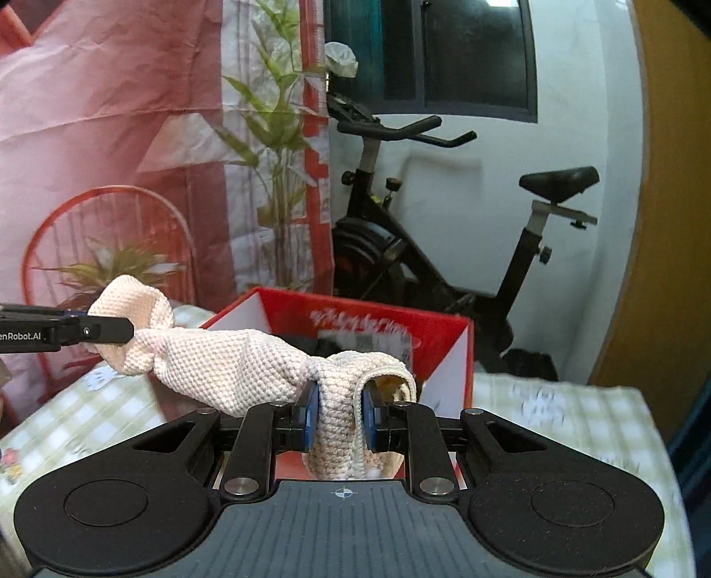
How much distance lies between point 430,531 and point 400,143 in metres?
1.398

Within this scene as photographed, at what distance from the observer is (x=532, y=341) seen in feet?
3.935

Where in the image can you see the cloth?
[231, 360]

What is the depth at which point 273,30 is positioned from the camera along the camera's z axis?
2.141ft

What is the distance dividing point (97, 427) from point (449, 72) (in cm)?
159.4

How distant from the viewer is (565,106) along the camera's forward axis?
0.786 meters

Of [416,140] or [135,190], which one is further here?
[416,140]

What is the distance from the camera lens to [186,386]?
0.599 ft

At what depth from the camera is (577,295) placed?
1015 millimetres

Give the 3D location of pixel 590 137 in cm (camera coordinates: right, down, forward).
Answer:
(86.1, -59.6, 77.6)

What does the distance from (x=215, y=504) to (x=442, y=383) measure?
13.43 inches

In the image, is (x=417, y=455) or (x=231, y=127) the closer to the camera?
(x=417, y=455)

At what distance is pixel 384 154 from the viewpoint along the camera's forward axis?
1.276 metres

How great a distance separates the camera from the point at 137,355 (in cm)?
21.6

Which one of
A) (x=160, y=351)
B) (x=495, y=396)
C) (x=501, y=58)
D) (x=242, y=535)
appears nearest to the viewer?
(x=242, y=535)

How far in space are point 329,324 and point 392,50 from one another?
1.465 meters

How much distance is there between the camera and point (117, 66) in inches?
15.78

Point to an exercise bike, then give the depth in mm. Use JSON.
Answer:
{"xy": [416, 257], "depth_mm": 1076}

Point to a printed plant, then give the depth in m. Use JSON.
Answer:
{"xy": [126, 264], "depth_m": 0.579}

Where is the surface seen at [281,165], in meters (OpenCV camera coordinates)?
(-0.162, -0.403, 0.849)
